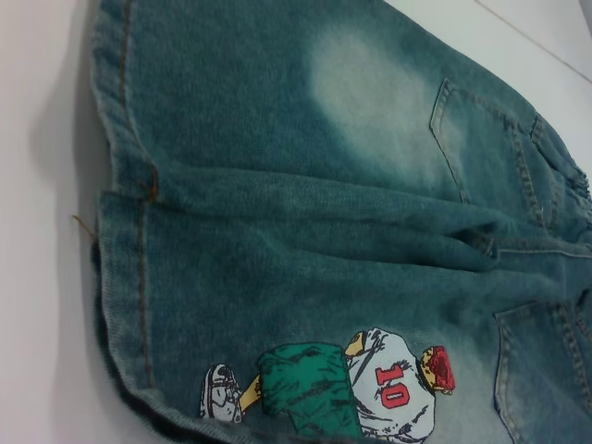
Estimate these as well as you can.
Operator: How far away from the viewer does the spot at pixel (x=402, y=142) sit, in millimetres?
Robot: 366
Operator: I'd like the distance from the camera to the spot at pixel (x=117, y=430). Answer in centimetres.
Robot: 18.3
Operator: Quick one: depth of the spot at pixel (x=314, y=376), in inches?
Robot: 9.6
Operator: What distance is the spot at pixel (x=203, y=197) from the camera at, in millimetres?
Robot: 217
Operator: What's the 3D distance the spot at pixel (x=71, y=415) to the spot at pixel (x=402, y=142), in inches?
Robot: 10.3
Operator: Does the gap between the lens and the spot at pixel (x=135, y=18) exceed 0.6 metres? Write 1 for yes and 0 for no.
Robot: 0
